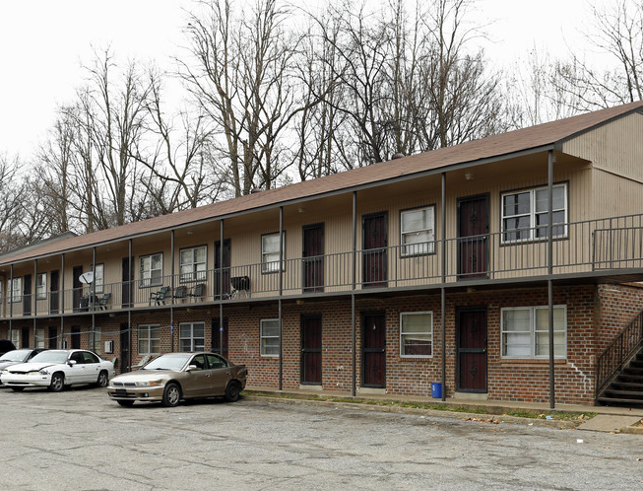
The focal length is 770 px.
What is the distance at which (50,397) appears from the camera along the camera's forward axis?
72.4ft

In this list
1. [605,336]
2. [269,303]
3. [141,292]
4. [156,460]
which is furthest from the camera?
[141,292]

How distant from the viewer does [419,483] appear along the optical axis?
877 cm

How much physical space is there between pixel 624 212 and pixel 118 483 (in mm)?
13803

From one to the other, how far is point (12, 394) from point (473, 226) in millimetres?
14699

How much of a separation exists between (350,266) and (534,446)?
1099cm

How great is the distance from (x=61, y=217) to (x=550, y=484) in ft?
163

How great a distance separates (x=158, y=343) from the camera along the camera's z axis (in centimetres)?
3002

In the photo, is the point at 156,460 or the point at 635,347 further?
the point at 635,347

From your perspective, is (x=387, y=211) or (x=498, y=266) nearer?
(x=498, y=266)

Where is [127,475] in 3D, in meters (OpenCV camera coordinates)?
(-2.37, 2.81, 9.23)

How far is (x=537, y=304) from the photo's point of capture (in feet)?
58.8

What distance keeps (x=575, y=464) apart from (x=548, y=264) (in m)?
6.68

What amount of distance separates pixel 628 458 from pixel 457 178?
394 inches

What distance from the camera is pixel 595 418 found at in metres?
14.4

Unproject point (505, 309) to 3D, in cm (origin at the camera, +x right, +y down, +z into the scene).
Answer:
(442, 153, 1855)

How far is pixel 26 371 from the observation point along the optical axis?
24.2m

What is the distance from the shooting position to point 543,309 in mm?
17876

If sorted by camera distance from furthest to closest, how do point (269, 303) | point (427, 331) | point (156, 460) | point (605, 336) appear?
point (269, 303), point (427, 331), point (605, 336), point (156, 460)

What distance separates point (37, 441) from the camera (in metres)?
12.3

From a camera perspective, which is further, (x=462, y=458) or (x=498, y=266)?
(x=498, y=266)

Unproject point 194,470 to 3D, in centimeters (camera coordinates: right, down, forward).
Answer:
(-162, 286, 964)

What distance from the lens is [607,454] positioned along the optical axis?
11.0 m
